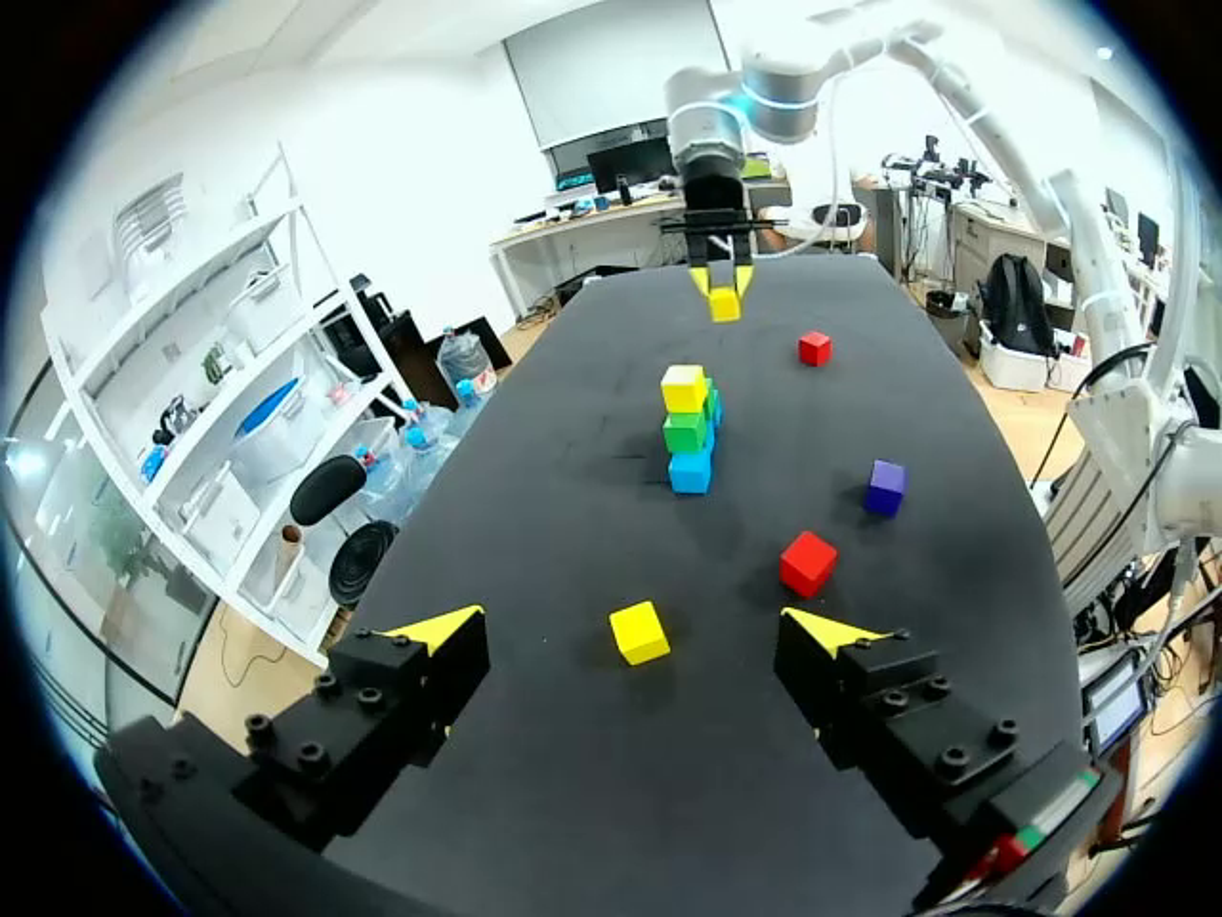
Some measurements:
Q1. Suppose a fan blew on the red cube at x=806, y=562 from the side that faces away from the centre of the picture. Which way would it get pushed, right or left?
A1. Left

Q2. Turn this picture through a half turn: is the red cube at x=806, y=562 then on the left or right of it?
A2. Left

